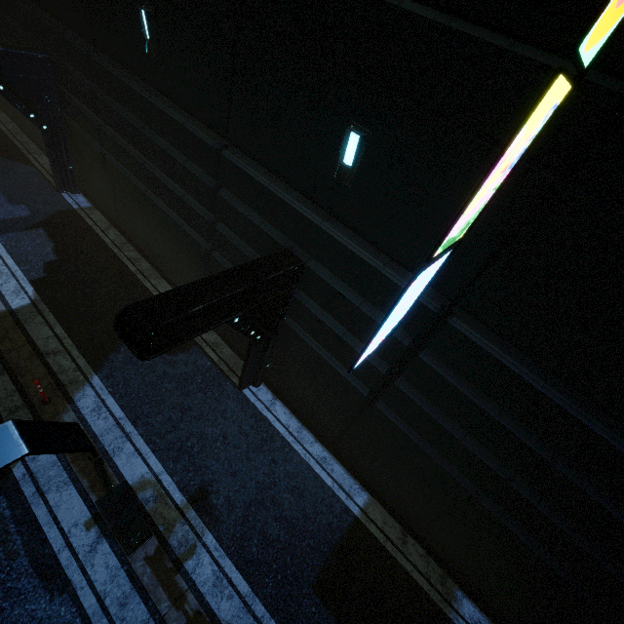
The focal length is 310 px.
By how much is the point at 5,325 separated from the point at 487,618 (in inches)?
577

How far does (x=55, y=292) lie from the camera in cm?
1002

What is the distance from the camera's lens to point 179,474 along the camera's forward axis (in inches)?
299

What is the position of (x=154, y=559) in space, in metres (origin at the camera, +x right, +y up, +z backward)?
(-3.24, -5.08, -6.41)

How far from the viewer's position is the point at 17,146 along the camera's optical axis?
14781 millimetres

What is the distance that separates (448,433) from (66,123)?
53.2 ft

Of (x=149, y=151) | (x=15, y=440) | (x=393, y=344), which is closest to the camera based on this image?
(x=15, y=440)

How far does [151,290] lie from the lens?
11.3 meters

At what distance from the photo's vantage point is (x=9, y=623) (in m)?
5.34

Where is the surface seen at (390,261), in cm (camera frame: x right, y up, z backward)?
(144, 92, -573)

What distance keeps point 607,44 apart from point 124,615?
10577 mm

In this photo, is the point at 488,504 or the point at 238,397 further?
the point at 238,397

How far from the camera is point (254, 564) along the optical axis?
686cm

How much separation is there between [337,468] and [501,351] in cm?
595

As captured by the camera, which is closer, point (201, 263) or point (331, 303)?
point (331, 303)

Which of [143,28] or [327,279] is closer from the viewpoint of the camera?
[327,279]

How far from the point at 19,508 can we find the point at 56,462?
3.07 feet

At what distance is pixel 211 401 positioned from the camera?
9.09 metres

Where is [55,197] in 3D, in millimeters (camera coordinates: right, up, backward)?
(-10808, 4819, -13125)

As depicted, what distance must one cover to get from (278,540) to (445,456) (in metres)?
4.33

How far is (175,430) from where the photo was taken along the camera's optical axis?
824cm

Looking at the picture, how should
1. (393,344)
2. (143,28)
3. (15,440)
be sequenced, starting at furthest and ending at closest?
(143,28), (393,344), (15,440)

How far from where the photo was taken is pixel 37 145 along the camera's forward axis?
1534 centimetres
